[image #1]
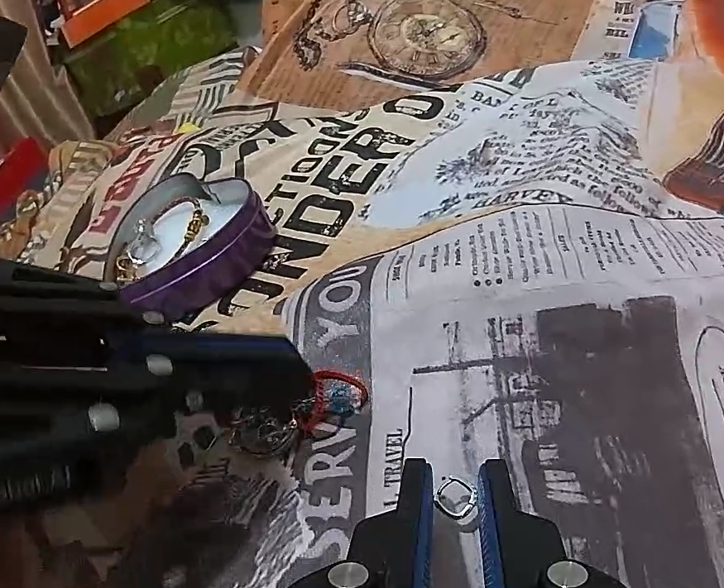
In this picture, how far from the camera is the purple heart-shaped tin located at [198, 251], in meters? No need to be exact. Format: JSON {"answer_m": 0.25}
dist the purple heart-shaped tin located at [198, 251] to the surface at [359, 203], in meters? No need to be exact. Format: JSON {"answer_m": 0.09}
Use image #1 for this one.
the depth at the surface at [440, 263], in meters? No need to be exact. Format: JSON {"answer_m": 0.19}
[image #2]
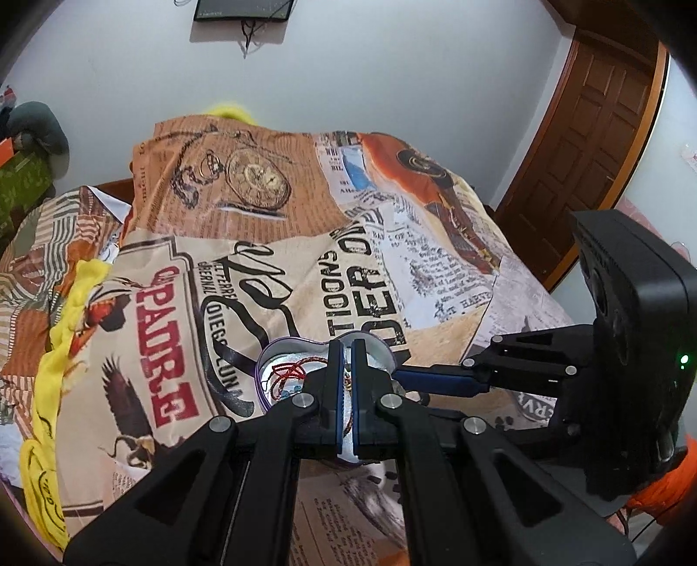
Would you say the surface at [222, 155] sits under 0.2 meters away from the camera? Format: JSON {"answer": false}
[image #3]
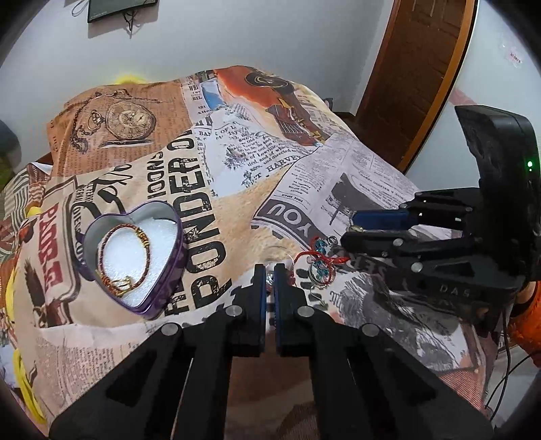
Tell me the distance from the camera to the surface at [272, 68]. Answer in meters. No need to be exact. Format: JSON {"answer_m": 1.24}
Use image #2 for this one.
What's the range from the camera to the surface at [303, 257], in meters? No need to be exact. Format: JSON {"answer_m": 0.33}
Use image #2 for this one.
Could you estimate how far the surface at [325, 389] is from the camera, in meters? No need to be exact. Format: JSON {"answer_m": 0.09}
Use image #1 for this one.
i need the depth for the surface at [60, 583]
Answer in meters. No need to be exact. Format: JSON {"answer_m": 0.13}
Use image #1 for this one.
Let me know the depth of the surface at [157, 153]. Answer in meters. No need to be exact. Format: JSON {"answer_m": 0.38}
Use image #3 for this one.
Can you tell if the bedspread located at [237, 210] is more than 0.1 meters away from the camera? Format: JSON {"answer": true}
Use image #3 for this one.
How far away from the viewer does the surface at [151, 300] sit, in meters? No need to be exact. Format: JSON {"answer_m": 0.13}
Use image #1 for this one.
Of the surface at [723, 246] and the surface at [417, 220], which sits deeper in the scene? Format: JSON {"answer": "surface at [417, 220]"}
